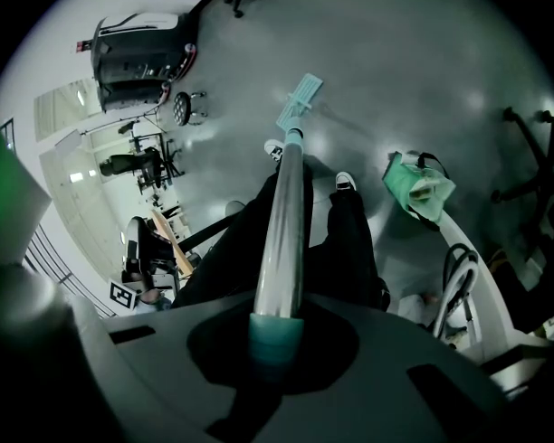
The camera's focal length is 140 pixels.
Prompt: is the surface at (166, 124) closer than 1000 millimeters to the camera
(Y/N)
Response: N

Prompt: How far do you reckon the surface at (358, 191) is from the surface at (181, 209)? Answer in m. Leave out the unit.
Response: 3.602

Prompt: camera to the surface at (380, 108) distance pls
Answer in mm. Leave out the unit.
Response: 444

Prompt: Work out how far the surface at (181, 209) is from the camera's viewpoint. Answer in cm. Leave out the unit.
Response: 296.0

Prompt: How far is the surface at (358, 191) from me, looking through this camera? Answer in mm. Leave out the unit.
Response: 705

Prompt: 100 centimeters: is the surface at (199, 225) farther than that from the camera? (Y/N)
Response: Y

